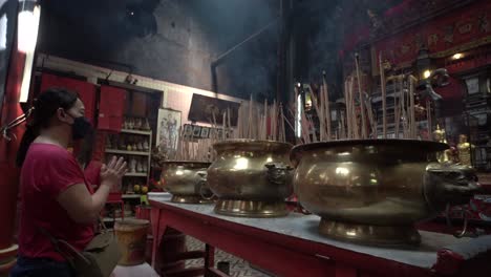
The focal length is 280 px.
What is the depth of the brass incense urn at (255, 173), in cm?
107.8
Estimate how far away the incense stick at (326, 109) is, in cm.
92.4
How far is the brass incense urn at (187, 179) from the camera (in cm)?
159.7
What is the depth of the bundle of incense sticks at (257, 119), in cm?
140.2
